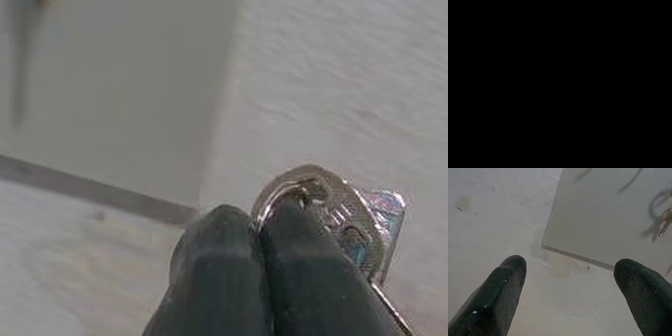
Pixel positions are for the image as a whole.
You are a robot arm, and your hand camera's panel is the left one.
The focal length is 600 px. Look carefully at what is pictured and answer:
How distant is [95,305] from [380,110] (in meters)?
0.128

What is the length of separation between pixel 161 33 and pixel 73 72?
0.108ft

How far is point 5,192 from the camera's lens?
0.722ft

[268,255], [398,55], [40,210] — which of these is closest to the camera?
[268,255]

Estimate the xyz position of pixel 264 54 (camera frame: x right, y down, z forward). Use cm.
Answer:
(1.2, -3.4, 18.4)

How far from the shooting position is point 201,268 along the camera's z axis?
0.072 meters

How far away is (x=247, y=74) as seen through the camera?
0.614ft

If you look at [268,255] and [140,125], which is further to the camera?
[140,125]

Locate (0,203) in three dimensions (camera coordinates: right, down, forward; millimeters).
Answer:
(-84, 13, 222)

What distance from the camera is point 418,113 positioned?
182 millimetres

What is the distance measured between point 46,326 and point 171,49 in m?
0.126

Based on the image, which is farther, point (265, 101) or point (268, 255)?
point (265, 101)

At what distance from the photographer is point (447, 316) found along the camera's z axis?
0.666ft

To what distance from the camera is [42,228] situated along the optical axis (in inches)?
8.76

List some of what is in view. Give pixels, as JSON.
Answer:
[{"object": "key", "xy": [378, 275]}]

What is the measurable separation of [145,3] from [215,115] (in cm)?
4.0

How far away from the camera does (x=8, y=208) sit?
0.730ft

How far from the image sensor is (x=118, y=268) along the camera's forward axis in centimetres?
22.2
